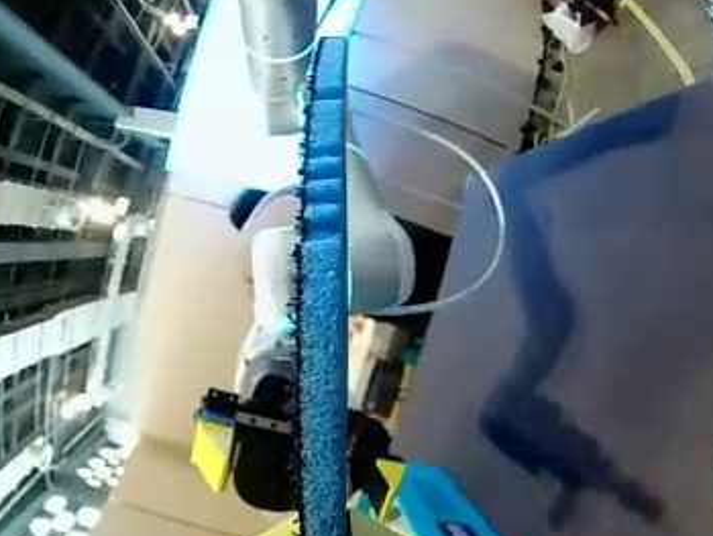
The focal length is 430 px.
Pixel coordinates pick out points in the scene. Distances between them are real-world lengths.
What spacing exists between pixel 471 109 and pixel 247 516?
2.829m

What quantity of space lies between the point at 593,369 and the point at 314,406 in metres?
0.509

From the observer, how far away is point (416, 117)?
221.0 cm

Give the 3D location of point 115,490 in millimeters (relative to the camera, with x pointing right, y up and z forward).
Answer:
(-1522, -1336, 2123)

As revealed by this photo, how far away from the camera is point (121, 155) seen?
20.003ft

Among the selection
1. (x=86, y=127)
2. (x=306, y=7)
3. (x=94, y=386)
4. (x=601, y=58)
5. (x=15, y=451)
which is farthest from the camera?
(x=94, y=386)

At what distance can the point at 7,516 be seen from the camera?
381.1 centimetres

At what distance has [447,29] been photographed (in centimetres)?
216.8

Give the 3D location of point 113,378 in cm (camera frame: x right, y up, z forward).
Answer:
(-418.9, -175.3, 638.4)

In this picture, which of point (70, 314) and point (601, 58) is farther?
point (70, 314)

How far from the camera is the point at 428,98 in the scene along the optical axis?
2.199 metres

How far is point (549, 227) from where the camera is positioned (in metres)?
0.669

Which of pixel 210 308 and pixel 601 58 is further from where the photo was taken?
pixel 210 308

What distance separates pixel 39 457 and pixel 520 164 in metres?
7.069

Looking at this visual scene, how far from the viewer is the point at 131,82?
566.9 centimetres

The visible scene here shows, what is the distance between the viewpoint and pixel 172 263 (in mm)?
2292

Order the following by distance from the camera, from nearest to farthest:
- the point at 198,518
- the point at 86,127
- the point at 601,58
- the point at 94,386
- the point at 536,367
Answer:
the point at 536,367 < the point at 601,58 < the point at 198,518 < the point at 86,127 < the point at 94,386

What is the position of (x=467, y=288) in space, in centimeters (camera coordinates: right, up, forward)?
(24.0, -3.9, 91.3)

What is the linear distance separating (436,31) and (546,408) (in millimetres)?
2250

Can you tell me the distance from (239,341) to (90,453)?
5683 mm

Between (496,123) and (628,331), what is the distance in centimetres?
212.2

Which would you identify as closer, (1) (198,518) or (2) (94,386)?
(1) (198,518)

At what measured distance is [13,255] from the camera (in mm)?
4186
